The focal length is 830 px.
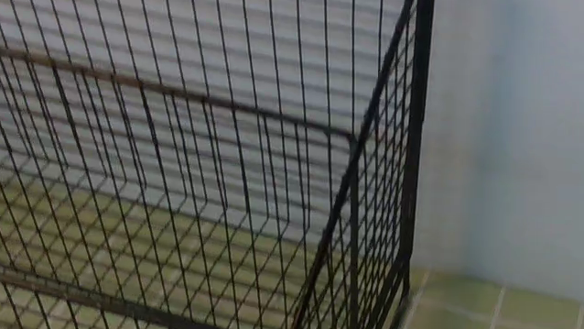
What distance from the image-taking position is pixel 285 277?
51.6 cm

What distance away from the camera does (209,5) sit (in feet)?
1.423

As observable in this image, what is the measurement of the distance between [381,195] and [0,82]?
0.258 m

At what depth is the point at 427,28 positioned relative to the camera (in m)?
0.361

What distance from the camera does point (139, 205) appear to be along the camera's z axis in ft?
1.879

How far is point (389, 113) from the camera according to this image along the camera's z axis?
0.386 metres

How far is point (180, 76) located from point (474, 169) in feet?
0.556

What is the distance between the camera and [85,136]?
0.552m

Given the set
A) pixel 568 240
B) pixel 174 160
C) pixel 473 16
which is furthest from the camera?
pixel 174 160

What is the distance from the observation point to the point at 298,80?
1.455 feet

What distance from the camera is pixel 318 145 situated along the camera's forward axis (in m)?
0.468

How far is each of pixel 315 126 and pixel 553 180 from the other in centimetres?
12.9

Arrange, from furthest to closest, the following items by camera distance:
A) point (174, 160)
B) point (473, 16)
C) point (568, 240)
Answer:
point (174, 160) → point (568, 240) → point (473, 16)

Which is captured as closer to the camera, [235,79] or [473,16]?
[473,16]

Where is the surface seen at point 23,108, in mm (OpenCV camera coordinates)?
(-163, -33, 548)

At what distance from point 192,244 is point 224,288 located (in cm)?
4.4

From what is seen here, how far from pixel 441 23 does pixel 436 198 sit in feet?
0.393

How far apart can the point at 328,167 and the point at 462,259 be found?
103 millimetres

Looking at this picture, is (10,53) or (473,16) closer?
(473,16)

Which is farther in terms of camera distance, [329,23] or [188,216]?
[188,216]

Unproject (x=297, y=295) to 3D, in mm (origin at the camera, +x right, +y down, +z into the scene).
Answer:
(3, 80, 510)

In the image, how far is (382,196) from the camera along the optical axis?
1.324 ft

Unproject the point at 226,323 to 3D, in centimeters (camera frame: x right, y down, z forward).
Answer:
(-3.9, 9.4, 49.8)
